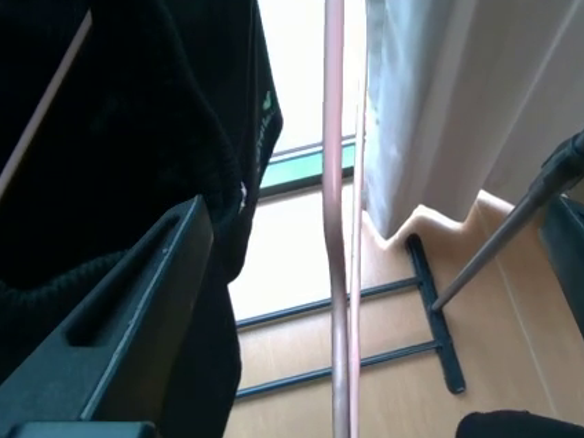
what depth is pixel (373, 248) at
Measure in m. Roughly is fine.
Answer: Roughly 1.14 m.
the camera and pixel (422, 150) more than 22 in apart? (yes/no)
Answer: yes
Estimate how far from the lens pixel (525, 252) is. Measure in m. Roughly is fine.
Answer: It's 1.07 m away.
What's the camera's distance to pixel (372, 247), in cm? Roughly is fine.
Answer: The camera is 114 cm from pixel (372, 247).
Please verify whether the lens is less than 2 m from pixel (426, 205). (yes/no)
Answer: yes
